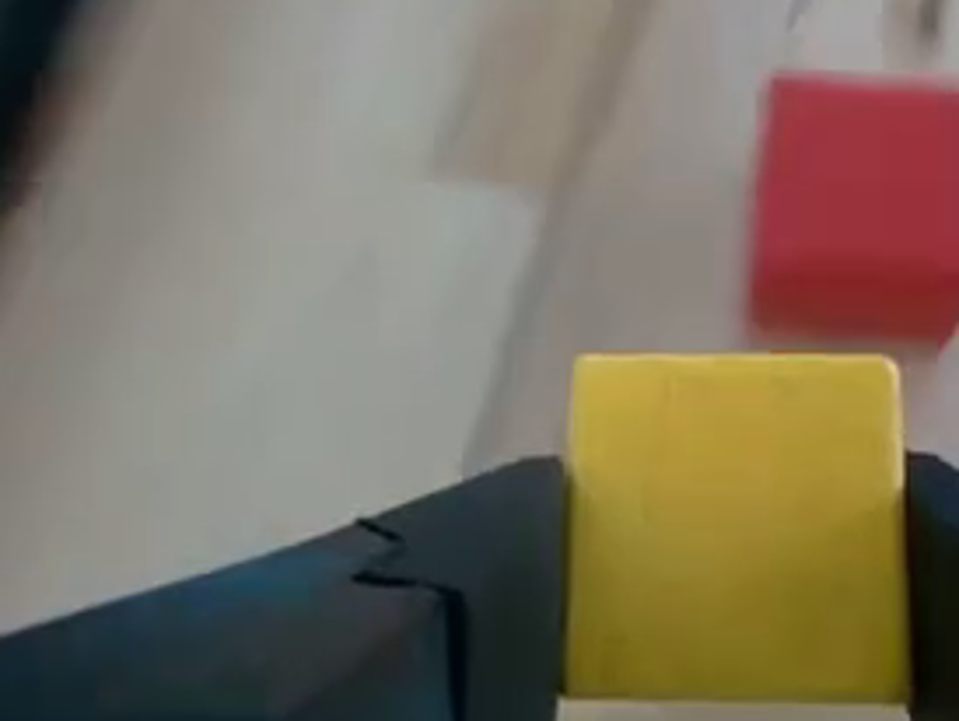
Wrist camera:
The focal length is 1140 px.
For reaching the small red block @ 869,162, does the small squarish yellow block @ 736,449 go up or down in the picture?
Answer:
up
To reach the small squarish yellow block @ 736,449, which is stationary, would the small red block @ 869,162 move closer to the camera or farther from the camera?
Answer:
closer
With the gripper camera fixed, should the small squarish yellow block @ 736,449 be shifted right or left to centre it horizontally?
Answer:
left
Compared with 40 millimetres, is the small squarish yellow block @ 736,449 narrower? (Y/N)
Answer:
Y
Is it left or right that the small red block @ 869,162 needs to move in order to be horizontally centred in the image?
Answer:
left
